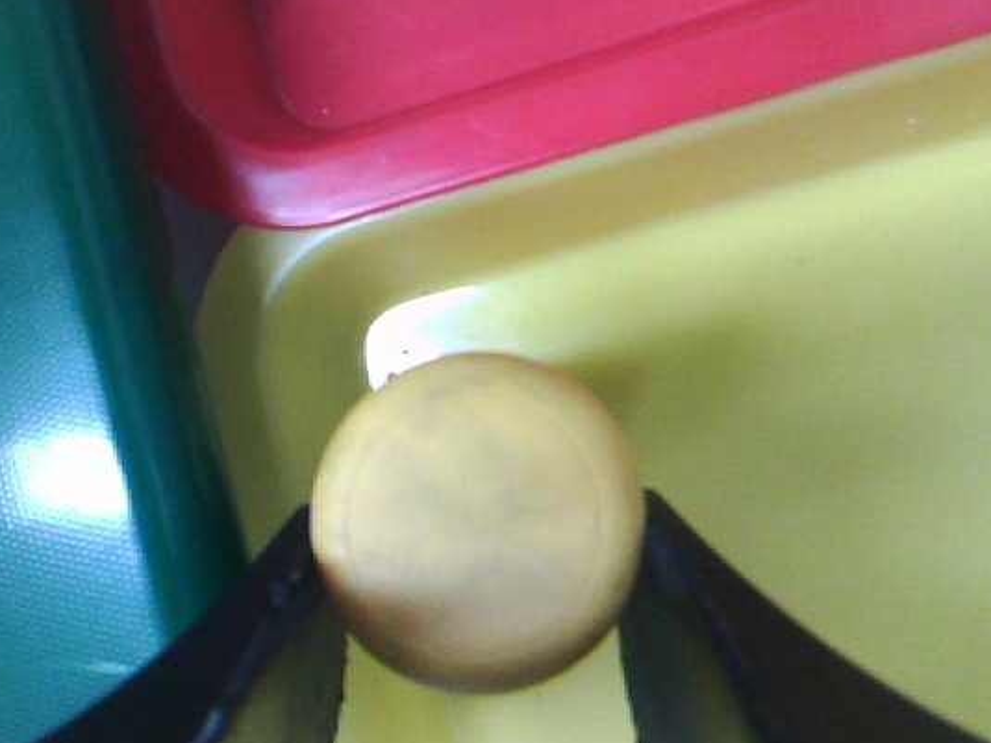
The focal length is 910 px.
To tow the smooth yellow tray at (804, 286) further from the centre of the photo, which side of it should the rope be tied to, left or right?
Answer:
right
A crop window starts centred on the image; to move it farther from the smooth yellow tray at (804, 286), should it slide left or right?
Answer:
left
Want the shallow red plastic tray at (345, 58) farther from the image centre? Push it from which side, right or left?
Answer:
right
